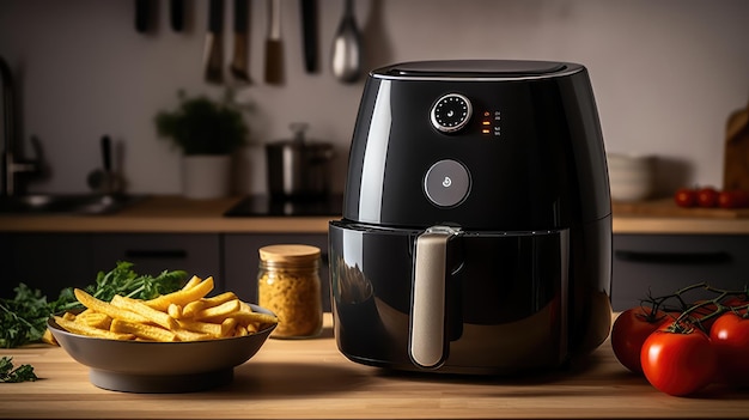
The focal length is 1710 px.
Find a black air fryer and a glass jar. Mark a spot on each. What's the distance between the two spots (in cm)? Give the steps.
Black air fryer: at (473, 219), depth ≈ 170.5 cm
Glass jar: at (291, 288), depth ≈ 187.5 cm
Gap in the image plane ≈ 20.4 cm
Depth gap = 187.5 − 170.5 = 17.0 cm
Straight-line distance = √(gap in the image plane² + depth gap²) = √(20.4² + 17.0²) = 26.6 cm
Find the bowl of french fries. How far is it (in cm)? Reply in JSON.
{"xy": [163, 339], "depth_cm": 164.3}
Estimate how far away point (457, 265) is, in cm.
168.7
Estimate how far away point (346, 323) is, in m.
1.770
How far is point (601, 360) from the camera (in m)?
1.805
